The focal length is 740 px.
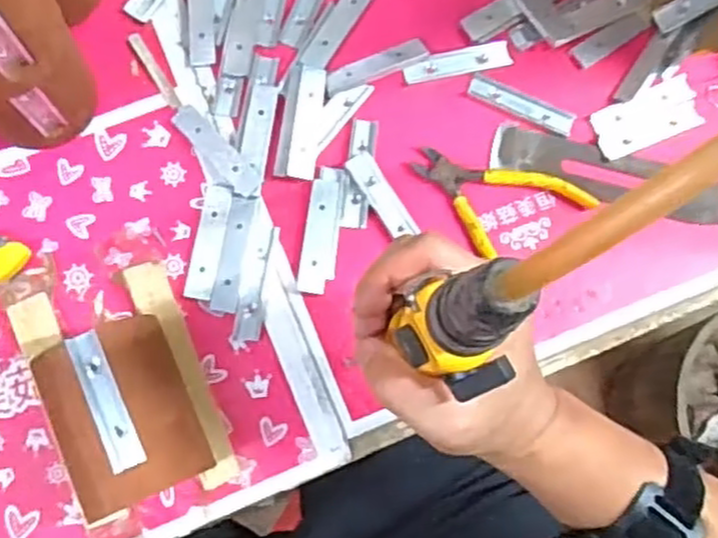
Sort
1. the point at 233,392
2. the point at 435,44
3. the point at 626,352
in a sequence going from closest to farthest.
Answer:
the point at 233,392, the point at 435,44, the point at 626,352

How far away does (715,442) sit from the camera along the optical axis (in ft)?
3.531

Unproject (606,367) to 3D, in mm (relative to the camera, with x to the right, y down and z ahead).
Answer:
(362, 145, 1114)

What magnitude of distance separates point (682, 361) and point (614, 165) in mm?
512

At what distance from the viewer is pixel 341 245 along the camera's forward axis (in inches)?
20.07

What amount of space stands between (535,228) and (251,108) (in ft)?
0.711

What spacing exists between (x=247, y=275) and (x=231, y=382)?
0.072m

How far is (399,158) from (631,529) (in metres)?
0.278

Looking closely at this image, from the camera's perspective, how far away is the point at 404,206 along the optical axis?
1.700 feet

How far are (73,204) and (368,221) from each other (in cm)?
20.2

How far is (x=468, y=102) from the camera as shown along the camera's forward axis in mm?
542

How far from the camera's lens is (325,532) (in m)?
0.524

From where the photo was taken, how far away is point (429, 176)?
1.725ft

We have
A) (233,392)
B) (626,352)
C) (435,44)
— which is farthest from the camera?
(626,352)

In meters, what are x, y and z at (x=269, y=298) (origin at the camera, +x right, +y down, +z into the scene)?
(-0.060, 0.020, 0.501)

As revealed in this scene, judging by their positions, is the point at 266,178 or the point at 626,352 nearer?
the point at 266,178

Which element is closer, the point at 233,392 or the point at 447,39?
the point at 233,392

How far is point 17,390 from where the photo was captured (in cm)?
47.3

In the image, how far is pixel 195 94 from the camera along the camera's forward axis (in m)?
0.518

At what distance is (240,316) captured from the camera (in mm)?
496

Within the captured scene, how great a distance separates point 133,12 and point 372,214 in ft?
0.729

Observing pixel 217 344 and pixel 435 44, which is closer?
pixel 217 344

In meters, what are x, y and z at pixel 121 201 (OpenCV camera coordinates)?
(-0.163, -0.046, 0.504)
